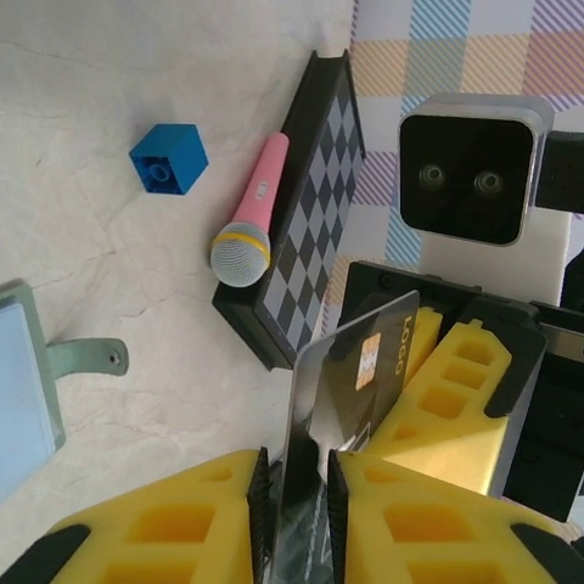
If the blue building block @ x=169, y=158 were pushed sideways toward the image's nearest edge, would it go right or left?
left
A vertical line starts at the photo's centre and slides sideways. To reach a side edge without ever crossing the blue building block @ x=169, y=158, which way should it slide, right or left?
right
